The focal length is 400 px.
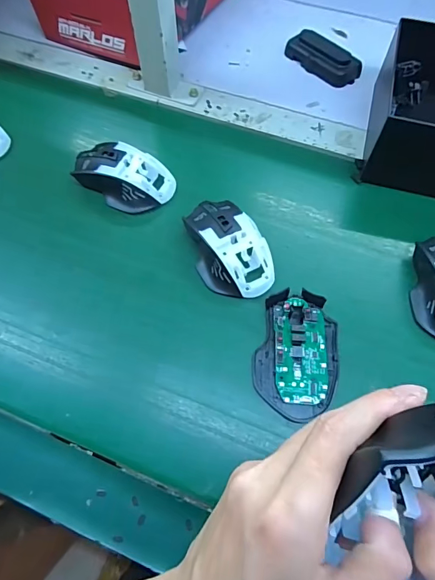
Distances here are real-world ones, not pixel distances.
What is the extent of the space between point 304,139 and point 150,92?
0.210m

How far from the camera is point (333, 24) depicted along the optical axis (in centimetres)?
59.6

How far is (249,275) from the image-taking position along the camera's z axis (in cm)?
38.7

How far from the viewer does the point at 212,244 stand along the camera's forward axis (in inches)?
14.82

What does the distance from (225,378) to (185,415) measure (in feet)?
0.154

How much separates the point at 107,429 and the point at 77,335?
9.0cm

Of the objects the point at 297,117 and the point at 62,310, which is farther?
the point at 297,117

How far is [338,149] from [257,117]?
0.110 m

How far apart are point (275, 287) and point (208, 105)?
0.276 meters

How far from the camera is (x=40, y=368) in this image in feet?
1.167

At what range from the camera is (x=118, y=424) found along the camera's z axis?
1.116ft

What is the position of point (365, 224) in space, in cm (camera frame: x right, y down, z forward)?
(16.6, -7.3, 44.6)

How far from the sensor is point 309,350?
0.358 m

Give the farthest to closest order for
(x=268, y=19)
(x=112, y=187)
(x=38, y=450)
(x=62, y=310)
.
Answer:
1. (x=268, y=19)
2. (x=112, y=187)
3. (x=62, y=310)
4. (x=38, y=450)

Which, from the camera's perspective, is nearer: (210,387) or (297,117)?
(210,387)

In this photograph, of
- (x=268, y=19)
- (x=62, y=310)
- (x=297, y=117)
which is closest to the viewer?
(x=62, y=310)

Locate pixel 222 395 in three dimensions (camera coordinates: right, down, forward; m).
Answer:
(0.004, 0.092, 0.347)

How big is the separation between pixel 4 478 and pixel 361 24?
737 millimetres

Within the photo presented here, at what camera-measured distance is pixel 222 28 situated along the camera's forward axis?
1.918 ft

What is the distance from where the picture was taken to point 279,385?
0.343 metres

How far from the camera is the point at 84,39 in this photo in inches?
21.17

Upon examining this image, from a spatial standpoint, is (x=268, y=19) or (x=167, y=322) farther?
(x=268, y=19)

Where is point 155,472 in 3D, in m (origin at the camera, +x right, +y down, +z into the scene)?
(-0.051, 0.149, 0.324)
